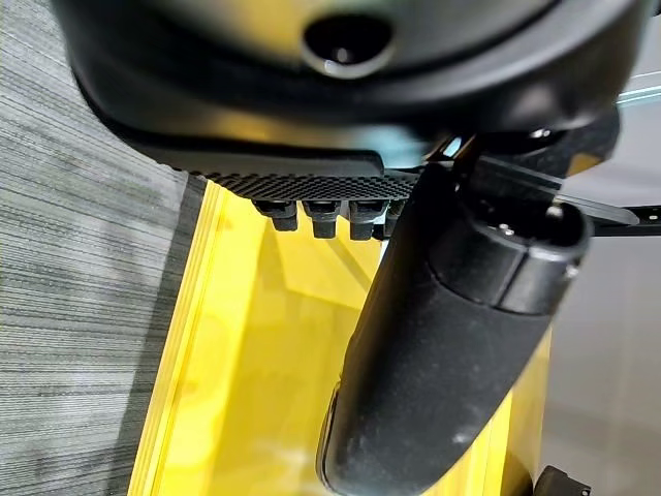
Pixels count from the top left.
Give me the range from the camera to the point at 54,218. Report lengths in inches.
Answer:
19
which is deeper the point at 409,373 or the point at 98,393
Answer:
point at 98,393
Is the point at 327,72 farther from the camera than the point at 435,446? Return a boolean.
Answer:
false
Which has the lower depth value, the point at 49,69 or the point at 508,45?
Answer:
point at 508,45
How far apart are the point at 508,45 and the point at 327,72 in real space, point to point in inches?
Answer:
1
